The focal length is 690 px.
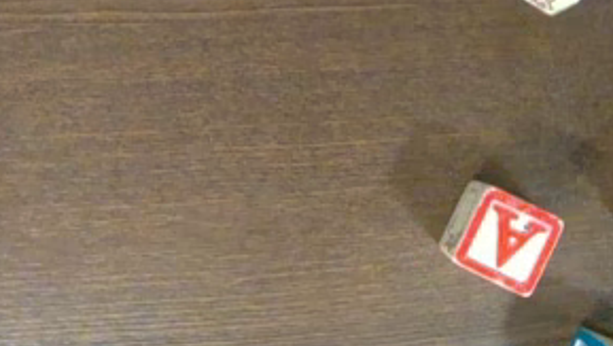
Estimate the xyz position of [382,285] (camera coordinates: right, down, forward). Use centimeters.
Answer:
(3.0, 4.4, 27.8)

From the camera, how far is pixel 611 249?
0.275 m

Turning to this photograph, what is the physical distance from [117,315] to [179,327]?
1.01 inches

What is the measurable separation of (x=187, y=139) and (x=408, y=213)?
93mm

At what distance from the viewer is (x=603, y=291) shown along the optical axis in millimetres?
276

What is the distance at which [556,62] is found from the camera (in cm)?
27.2

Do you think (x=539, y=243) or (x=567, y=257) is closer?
(x=539, y=243)

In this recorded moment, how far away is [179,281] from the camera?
0.919 feet

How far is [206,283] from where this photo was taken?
28.0 centimetres

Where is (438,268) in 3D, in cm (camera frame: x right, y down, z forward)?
(5.1, 3.7, 27.7)

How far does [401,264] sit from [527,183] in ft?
0.192

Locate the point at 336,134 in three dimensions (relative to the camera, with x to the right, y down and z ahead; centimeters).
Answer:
(1.2, -1.6, 27.6)

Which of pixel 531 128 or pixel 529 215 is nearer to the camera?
pixel 529 215

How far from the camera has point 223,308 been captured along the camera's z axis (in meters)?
0.280

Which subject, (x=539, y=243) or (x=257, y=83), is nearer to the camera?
(x=539, y=243)

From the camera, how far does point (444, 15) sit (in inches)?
10.73

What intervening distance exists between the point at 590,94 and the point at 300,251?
5.12 inches

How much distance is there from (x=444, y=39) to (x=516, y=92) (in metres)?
0.035

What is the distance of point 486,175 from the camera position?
0.275 meters

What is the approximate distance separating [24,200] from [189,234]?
0.070m

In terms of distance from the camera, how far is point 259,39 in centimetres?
27.5
